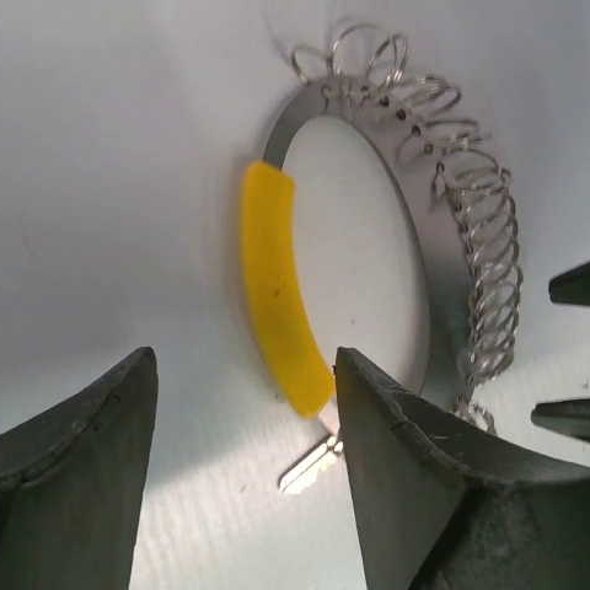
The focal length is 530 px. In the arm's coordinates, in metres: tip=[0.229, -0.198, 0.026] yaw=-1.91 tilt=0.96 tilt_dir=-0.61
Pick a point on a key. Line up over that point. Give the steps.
Key: pixel (318, 460)
Going straight down, the gripper lands at: (223, 355)
Gap right in the picture ≈ 0.034 m
Gap up in the picture ≈ -0.037 m
Picture right, in the arm's axes = (cos(yaw), sin(yaw)) = (cos(-1.91), sin(-1.91)) = (-0.333, -0.943)
Picture up, in the arm's axes = (-sin(yaw), cos(yaw)) = (0.943, -0.333)
Move = gap right · picture right + gap up · picture up = 0.034 · (-0.333, -0.943) + (-0.037) · (0.943, -0.333) = (-0.046, -0.020) m
New position = tip + move = (0.229, -0.198) + (-0.046, -0.020) = (0.183, -0.218) m
Distance to move = √((-0.046)² + (-0.020)²) = 0.050 m
Lined up before moving (within 0.02 m)? 0.050 ≥ 0.02, so no
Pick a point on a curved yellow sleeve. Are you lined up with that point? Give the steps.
Curved yellow sleeve: pixel (300, 369)
Going straight down, the gripper lands at: (223, 355)
Gap right in the picture ≈ 0.023 m
Gap up in the picture ≈ -0.005 m
Picture right, in the arm's axes = (cos(yaw), sin(yaw)) = (cos(-1.91), sin(-1.91)) = (-0.333, -0.943)
Picture up, in the arm's axes = (-sin(yaw), cos(yaw)) = (0.943, -0.333)
Move = gap right · picture right + gap up · picture up = 0.023 · (-0.333, -0.943) + (-0.005) · (0.943, -0.333) = (-0.012, -0.020) m
New position = tip + move = (0.229, -0.198) + (-0.012, -0.020) = (0.217, -0.218) m
Distance to move = √((-0.012)² + (-0.020)²) = 0.023 m
Lined up (within 0.02 m)? 0.023 ≥ 0.02, so no
